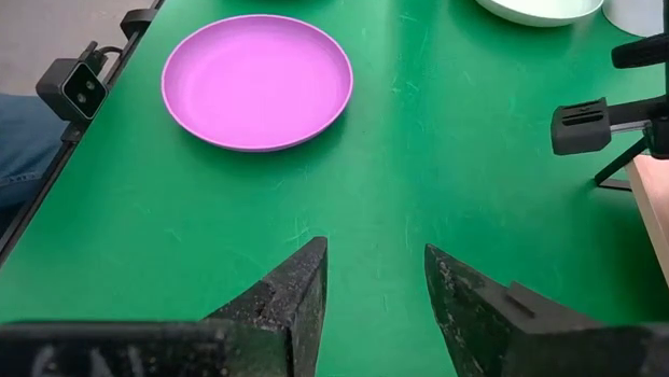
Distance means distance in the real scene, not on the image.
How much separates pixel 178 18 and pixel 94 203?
257 mm

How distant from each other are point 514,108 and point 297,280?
1.279ft

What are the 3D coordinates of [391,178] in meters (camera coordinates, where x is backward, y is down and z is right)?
(-0.331, -0.010, 0.054)

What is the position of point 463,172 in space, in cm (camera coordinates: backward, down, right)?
(-33.9, -1.5, 12.6)

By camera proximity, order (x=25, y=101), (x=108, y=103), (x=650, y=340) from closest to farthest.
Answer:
1. (x=650, y=340)
2. (x=108, y=103)
3. (x=25, y=101)

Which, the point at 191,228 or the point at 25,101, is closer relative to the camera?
the point at 191,228

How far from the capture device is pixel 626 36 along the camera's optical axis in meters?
0.460

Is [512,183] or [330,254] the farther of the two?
[512,183]

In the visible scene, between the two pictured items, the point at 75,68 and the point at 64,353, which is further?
the point at 75,68

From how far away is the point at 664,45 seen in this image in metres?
0.198

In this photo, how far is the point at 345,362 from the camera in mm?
251

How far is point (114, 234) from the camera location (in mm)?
289

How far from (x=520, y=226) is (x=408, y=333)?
14.4 centimetres

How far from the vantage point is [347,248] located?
0.295 metres

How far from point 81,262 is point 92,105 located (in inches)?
6.36

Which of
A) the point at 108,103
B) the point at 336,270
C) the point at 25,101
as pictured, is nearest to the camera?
the point at 336,270

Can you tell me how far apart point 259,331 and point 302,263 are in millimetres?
39

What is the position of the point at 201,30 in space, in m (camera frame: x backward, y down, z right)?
(-0.376, -0.171, -0.143)

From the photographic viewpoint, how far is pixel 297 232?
11.78 inches

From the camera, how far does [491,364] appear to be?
67 millimetres

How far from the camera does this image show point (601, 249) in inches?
12.03

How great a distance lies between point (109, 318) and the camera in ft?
0.844

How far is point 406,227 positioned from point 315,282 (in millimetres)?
237
